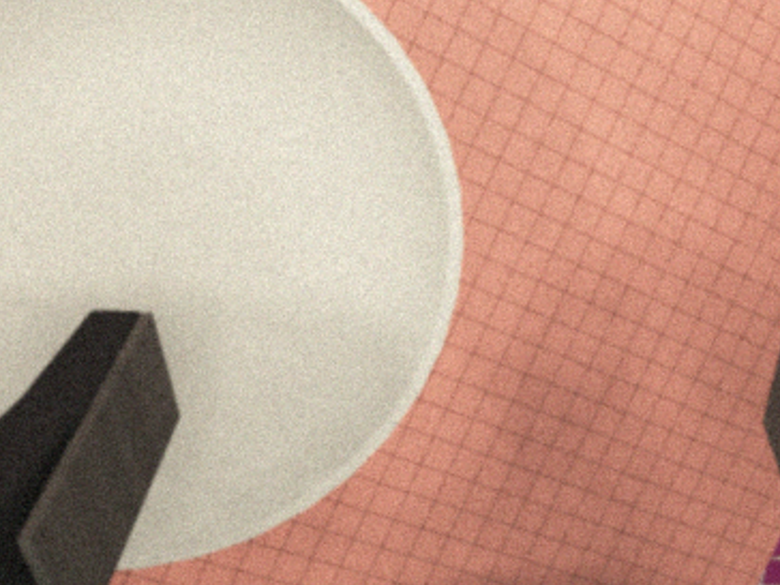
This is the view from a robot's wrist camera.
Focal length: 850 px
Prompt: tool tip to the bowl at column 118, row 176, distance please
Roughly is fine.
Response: The gap between the jaw tips and the bowl at column 118, row 176 is about 4 inches.

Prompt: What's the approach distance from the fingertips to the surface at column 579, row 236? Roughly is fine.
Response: The along-axis distance from the fingertips to the surface at column 579, row 236 works out to 4 inches.

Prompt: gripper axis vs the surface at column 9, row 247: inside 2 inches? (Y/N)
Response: N.

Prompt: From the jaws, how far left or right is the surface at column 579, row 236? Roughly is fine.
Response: The horizontal offset in the image from the tool tip to the surface at column 579, row 236 is 1 inch to the right.

